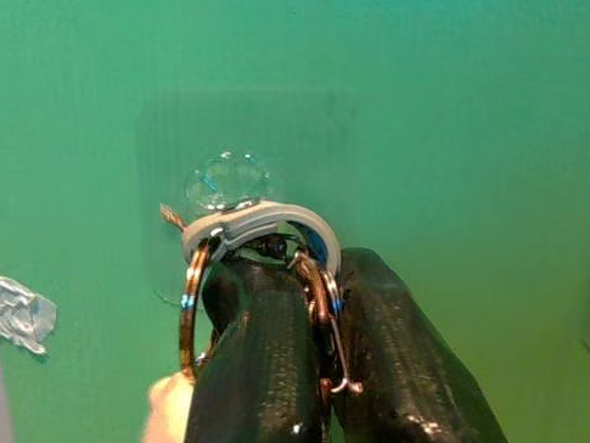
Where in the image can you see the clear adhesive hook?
(229,180)

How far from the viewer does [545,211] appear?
0.314ft

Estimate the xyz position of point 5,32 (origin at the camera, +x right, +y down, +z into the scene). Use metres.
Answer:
(-0.075, -0.049, 0.126)

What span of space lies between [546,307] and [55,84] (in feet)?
0.412

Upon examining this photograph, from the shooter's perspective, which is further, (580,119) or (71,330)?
(71,330)

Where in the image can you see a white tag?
(169, 430)

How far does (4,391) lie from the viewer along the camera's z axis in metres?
0.167

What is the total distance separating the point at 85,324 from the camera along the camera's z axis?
0.467 ft

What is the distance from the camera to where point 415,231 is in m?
0.102

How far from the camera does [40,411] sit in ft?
0.531

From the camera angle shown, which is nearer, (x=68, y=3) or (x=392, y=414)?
(x=392, y=414)

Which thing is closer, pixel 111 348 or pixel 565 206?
pixel 565 206

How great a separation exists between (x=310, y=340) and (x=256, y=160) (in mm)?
50

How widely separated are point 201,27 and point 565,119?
0.075 m

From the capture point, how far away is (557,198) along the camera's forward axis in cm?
9.5

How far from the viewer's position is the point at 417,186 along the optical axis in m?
0.101

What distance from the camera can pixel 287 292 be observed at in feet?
0.272

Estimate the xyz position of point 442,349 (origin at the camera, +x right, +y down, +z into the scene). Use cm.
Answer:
(2.1, 1.8, 6.9)

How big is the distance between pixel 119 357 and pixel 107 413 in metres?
0.023
